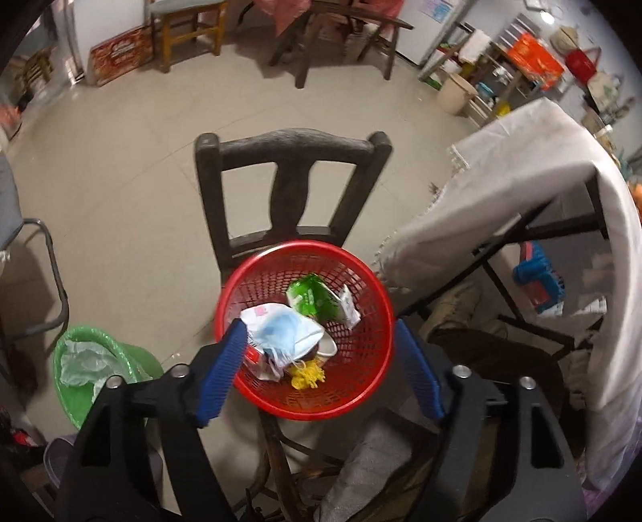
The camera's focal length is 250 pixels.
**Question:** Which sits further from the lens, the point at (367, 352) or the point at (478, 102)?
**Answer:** point at (478, 102)

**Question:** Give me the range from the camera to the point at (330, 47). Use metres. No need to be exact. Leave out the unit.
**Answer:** 1.39

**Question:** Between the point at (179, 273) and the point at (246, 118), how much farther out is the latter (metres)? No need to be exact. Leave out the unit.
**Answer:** 0.28

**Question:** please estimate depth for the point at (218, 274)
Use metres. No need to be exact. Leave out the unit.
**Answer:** 0.68

